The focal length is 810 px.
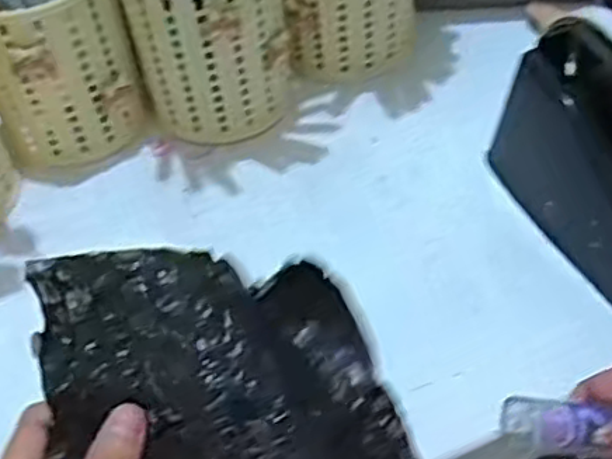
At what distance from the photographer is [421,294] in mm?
394

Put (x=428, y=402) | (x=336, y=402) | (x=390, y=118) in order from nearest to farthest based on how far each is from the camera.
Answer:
(x=336, y=402)
(x=428, y=402)
(x=390, y=118)

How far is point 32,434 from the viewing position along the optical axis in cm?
27.2

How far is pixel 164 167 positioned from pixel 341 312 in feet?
0.58

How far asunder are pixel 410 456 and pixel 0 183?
0.872 feet

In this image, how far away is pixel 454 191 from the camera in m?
0.43

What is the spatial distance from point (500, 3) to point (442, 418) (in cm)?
29.8

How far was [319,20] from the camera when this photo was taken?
0.47 meters

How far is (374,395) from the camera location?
0.31 m

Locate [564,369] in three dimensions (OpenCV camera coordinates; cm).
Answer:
(11.6, 6.3, 35.3)

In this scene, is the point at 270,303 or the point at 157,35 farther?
the point at 157,35

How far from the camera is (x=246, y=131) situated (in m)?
0.46

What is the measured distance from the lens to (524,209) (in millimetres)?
416

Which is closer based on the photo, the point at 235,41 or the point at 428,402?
the point at 428,402

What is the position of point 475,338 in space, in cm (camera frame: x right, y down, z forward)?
(8.0, 5.1, 37.4)

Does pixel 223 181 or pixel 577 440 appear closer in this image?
pixel 577 440

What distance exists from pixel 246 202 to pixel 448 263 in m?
0.11

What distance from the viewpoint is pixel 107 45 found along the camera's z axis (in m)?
0.43

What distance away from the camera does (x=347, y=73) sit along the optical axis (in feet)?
1.60

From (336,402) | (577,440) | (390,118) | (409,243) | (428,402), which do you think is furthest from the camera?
(390,118)

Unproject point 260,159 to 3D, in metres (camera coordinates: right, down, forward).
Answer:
(-0.025, -0.039, 0.456)

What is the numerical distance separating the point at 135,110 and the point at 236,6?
9.6 cm

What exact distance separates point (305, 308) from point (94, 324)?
8.5 cm
